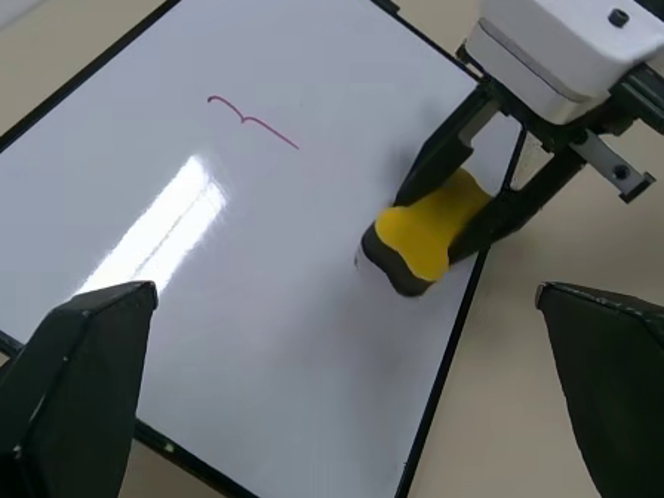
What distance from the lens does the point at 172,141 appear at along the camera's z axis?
24.7 centimetres

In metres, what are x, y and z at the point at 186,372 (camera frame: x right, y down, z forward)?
(-0.053, 0.045, 0.207)

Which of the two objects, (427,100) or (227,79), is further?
(427,100)

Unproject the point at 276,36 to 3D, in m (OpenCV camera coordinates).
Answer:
(-0.030, -0.113, 0.305)

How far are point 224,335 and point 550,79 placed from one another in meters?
0.143

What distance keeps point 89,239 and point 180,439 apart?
0.266 ft

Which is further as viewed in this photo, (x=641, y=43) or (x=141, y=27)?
(x=141, y=27)

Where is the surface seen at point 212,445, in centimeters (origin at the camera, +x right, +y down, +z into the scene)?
(-4.2, 6.9, 20.1)

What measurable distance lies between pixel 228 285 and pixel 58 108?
0.328ft

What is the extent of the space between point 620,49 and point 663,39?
1.8 centimetres

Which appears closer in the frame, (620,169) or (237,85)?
(620,169)

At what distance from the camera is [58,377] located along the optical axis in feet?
0.208

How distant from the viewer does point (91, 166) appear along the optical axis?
22.5 cm

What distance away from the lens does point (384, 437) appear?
23.1 centimetres

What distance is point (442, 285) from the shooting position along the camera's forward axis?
11.02 inches

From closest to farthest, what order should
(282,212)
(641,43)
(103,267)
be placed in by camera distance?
1. (641,43)
2. (103,267)
3. (282,212)

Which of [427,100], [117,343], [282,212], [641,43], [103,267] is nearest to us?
[117,343]

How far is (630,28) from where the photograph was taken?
6.80 inches

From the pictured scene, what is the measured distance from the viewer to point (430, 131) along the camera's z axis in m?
0.327

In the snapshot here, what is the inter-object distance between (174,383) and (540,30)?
165mm

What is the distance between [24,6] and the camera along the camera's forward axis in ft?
2.220

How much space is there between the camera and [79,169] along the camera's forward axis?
222 millimetres

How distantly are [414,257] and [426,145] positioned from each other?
50 millimetres
